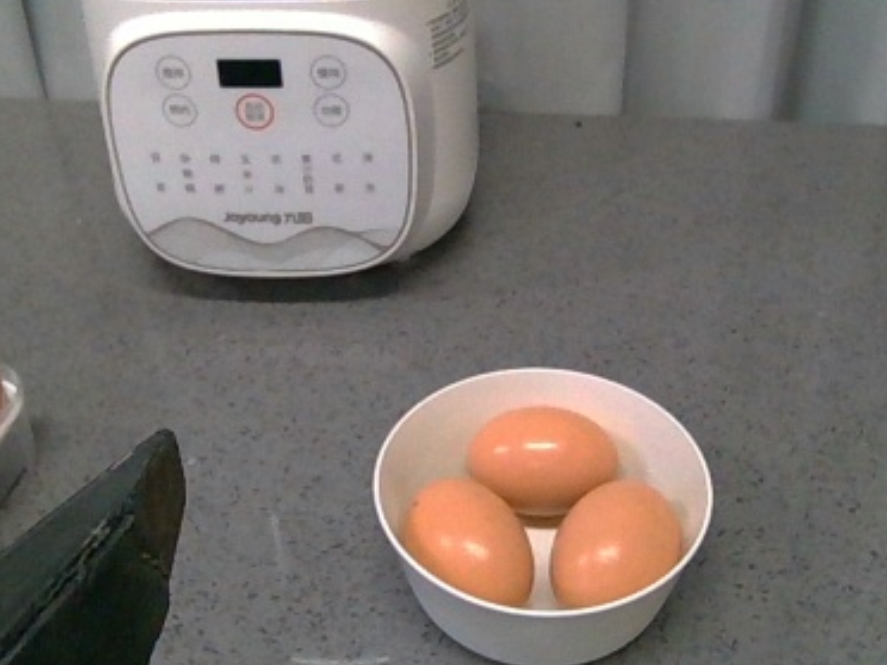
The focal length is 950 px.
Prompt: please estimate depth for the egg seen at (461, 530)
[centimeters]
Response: Close to 32.1 cm.

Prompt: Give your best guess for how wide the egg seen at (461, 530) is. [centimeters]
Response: roughly 4.7 cm

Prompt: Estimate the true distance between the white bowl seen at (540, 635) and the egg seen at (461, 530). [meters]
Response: It's about 0.042 m.

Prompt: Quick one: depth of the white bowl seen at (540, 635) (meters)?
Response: Estimated at 0.301 m.

